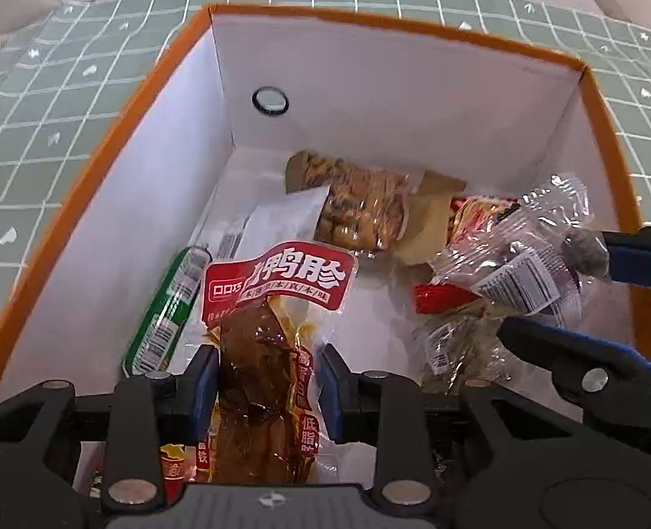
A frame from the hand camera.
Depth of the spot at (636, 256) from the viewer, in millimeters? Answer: 118 mm
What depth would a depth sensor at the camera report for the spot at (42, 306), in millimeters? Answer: 139 mm
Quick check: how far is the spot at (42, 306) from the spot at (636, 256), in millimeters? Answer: 193 mm
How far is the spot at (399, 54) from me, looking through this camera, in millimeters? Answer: 230 mm
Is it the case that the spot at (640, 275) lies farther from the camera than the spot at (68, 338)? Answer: nope
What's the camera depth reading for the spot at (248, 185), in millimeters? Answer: 298 mm
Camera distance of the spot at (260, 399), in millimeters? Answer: 140 mm
